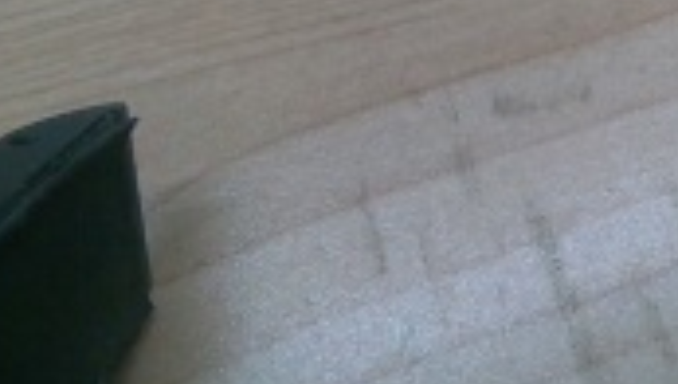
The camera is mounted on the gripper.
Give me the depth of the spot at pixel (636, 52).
10.5 centimeters
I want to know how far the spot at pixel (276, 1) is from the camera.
11.5 centimeters
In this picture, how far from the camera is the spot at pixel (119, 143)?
8.5 centimeters
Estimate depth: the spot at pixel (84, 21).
11.8 centimeters
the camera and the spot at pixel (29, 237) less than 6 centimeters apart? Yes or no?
no
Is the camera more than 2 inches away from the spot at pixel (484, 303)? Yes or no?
yes
